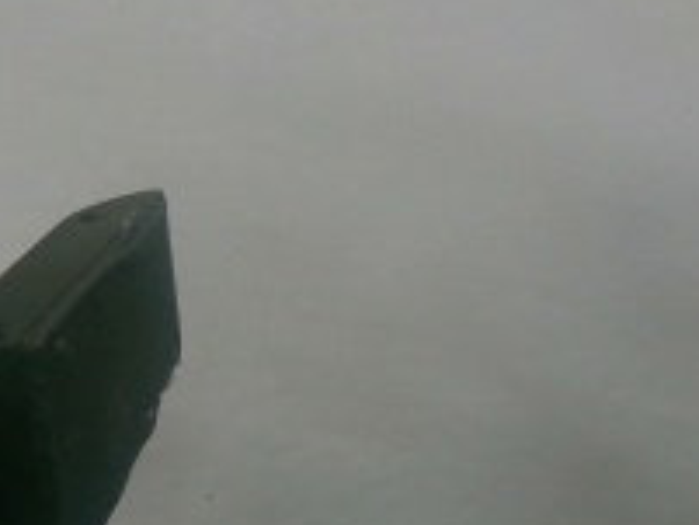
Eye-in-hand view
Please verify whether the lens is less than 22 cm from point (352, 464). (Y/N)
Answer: Y
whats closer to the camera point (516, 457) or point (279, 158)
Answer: Point (516, 457)
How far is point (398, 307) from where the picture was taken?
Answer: Approximately 13.6 cm
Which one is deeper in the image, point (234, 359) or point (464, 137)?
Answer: Point (464, 137)
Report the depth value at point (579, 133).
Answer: Approximately 15.5 cm
